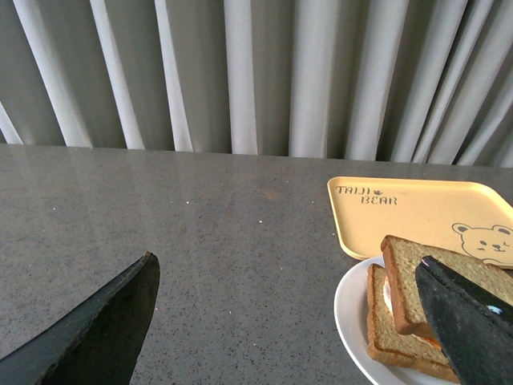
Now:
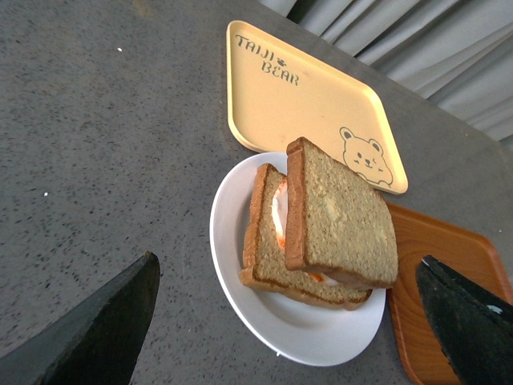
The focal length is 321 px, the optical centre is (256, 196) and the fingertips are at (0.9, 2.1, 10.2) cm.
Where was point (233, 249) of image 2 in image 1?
[358, 332]
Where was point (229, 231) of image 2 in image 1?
[353, 319]
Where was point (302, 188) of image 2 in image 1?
[394, 269]
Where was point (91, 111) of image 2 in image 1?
[249, 260]
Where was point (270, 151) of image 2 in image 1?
[376, 256]
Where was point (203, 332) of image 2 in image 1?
out of view
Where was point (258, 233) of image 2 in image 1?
[374, 314]
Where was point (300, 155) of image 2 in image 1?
[388, 247]
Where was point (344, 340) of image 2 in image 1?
out of view
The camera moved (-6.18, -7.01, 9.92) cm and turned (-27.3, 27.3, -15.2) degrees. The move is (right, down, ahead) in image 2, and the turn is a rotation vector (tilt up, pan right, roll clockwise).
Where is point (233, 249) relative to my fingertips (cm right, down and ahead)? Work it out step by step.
In image 1: (358, 332)
Lens distortion: small
With the camera's turn undone = (358, 332) rotated by (27.3, -27.3, 15.2) degrees = (183, 170)
Parallax in y = 170 - 249 = -79 px
Pixels from centre = 170 - 196 = -26 px
Depth = (focal length * move down - pixels from centre * move ahead) / parallax = (321 * (-7.01) - (-26) * 9.92) / (-79) = (-2250.21 - (-257.92)) / (-79) = -1992.29 / (-79) = 25.2 cm
Right of the camera = (x - centre x) * depth / focal length = (233 - 256) * 25.2 / 321 = -1.8 cm
Down from the camera = (y - centre y) * depth / focal length = (249 - 196) * 25.2 / 321 = 4.2 cm
From the fingertips = (right, down, depth) - fingertips = (-1.8, 4.2, 25.2) - (0.9, 2.1, 10.2) = (-2.7, 2.1, 15.0) cm
Would the fingertips close on that exact spot? no
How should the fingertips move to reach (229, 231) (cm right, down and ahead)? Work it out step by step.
In image 1: (353, 319)
Lens distortion: small
With the camera's turn undone = (353, 319) rotated by (27.3, -27.3, 15.2) degrees = (181, 158)
Parallax in y = 158 - 231 = -73 px
Pixels from centre = 158 - 196 = -38 px
Depth = (focal length * move down - pixels from centre * move ahead) / parallax = (321 * (-7.01) - (-38) * 9.92) / (-73) = (-2250.21 - (-376.96)) / (-73) = -1873.25 / (-73) = 25.7 cm
Right of the camera = (x - centre x) * depth / focal length = (229 - 256) * 25.7 / 321 = -2.2 cm
Down from the camera = (y - centre y) * depth / focal length = (231 - 196) * 25.7 / 321 = 2.8 cm
From the fingertips = (right, down, depth) - fingertips = (-2.2, 2.8, 25.7) - (0.9, 2.1, 10.2) = (-3.1, 0.7, 15.5) cm
Would the fingertips close on that exact spot? no
